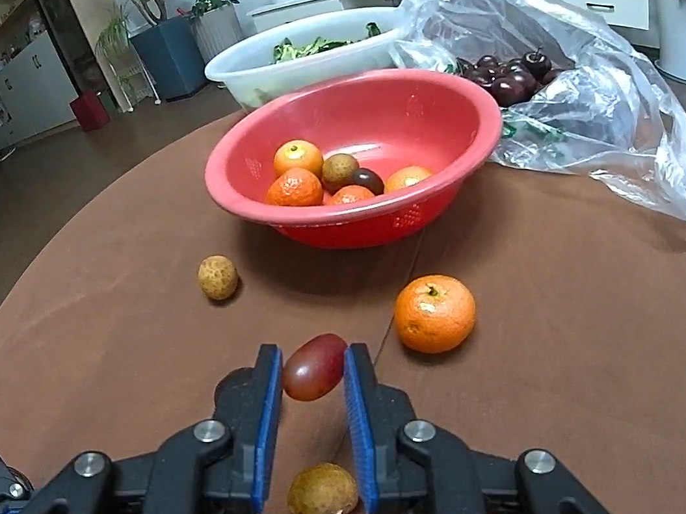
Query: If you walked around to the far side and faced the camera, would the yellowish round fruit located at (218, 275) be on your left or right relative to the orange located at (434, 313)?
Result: right
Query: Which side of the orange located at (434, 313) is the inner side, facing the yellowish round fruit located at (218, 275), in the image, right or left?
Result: left
